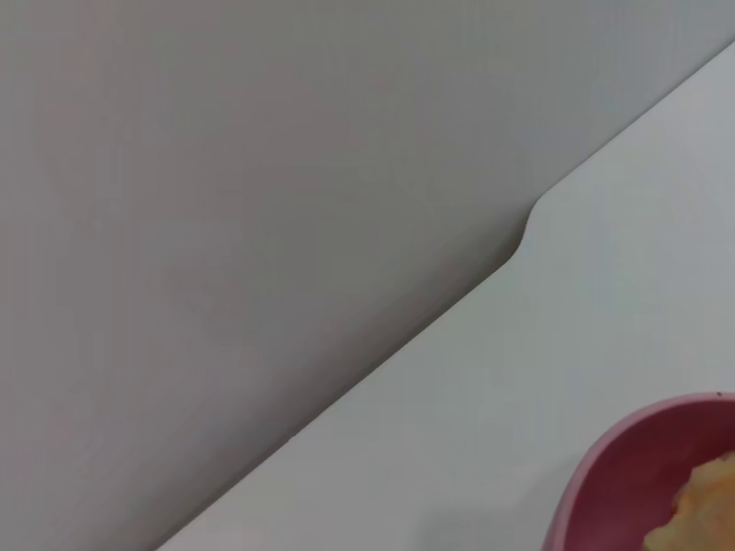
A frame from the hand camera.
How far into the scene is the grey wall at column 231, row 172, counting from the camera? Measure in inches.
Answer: Roughly 12.6 in
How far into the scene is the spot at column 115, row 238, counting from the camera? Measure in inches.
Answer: Roughly 11.9 in
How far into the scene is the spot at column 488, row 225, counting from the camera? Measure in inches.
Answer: Roughly 17.8 in
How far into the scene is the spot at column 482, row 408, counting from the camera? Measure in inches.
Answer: Roughly 14.9 in
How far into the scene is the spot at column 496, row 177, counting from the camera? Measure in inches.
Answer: Roughly 17.0 in
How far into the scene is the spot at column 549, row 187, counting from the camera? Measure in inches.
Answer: Roughly 18.4 in
